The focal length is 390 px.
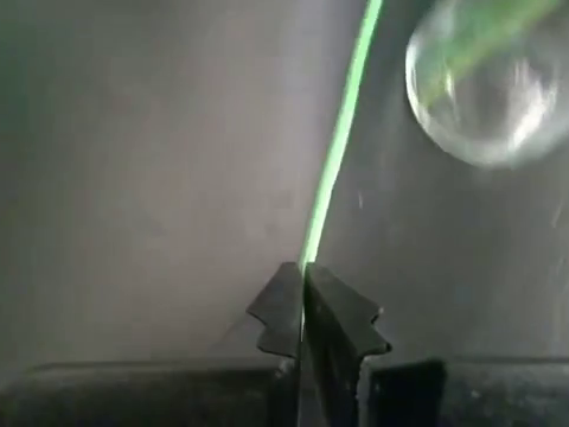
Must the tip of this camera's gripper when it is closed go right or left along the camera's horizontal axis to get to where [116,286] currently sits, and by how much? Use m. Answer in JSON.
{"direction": "left", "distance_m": 0.062}

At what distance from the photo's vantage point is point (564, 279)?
0.414ft

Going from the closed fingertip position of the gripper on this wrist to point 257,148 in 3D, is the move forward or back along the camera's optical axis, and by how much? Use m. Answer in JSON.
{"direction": "forward", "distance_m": 0.028}

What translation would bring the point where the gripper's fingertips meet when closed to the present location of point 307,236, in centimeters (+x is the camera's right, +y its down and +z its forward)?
(0.1, -1.1, 2.0)

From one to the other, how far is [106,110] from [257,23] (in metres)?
0.068

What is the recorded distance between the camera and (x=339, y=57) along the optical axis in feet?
0.482

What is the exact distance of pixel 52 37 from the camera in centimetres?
14.9

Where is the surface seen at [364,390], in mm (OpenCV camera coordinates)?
(12, 27, 58)

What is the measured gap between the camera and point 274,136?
0.454 feet

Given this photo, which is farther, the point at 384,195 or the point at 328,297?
the point at 384,195

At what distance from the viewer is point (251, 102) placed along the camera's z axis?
14.2 cm

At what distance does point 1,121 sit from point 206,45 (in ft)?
0.271

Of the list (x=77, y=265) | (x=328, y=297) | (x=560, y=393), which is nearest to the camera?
(x=560, y=393)

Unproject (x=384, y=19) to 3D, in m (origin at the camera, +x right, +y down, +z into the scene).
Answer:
(0.039, -0.076, 0.151)

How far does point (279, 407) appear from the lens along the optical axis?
3.5 cm

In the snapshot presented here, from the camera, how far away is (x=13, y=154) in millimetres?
136

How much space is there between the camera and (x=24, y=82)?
144 millimetres

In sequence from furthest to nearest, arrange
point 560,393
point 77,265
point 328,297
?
point 77,265
point 328,297
point 560,393

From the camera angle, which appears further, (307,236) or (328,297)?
(307,236)

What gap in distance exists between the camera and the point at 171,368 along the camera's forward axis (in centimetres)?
3.4

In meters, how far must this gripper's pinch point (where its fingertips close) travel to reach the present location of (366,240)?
0.030

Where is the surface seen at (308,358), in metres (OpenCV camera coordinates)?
(0.006, 0.035, 0.094)

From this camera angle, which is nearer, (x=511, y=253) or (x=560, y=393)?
(x=560, y=393)

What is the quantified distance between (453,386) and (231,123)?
0.119 meters

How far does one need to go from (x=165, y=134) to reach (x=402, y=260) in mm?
94

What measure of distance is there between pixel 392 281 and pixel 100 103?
123 mm

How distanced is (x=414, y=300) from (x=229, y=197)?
7.0 cm
